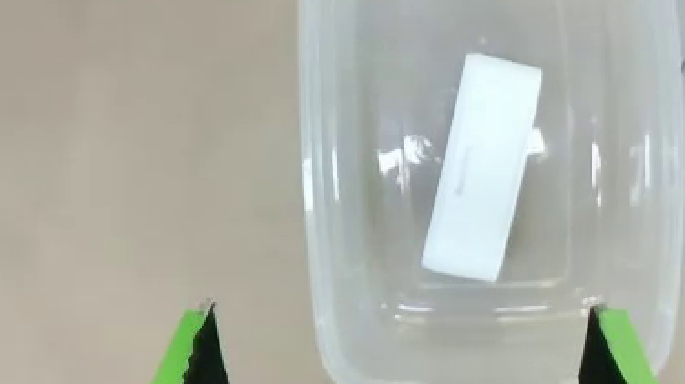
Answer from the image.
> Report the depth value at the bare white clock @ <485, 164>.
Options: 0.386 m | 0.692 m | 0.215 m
0.386 m
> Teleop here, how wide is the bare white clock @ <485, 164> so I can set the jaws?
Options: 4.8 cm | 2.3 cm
4.8 cm
